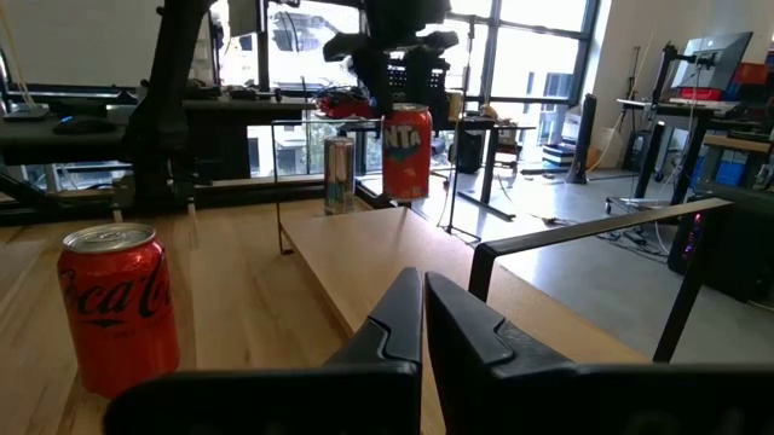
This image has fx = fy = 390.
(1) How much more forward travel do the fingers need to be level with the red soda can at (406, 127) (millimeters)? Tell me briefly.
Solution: 413 millimetres ahead.
